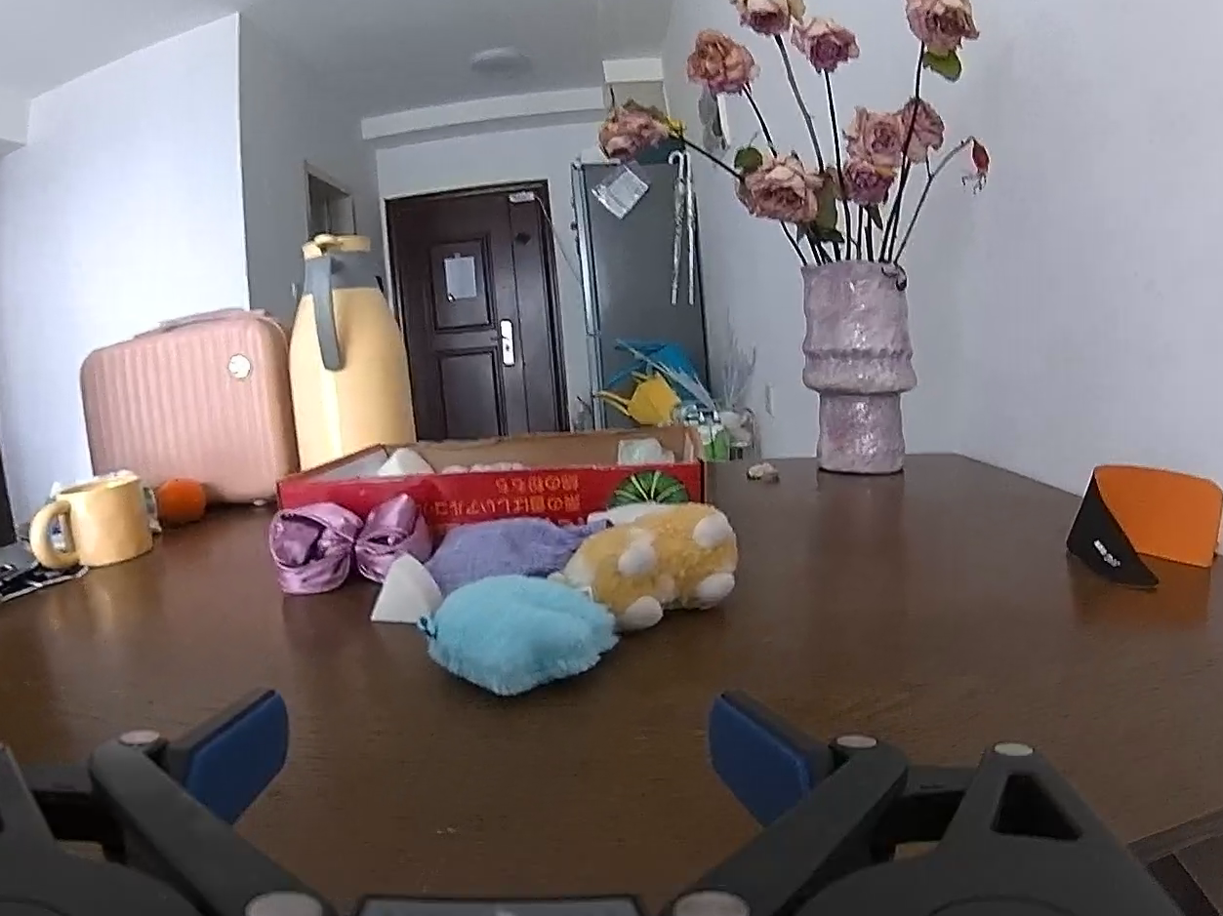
the yellow plush located at (675, 556) width estimate = 0.052 m
required jaw opening for the blue plush located at (512, 635) = 0.082 m
deeper object, the yellow plush located at (675, 556) vs the tall yellow jug located at (345, 349) = the tall yellow jug
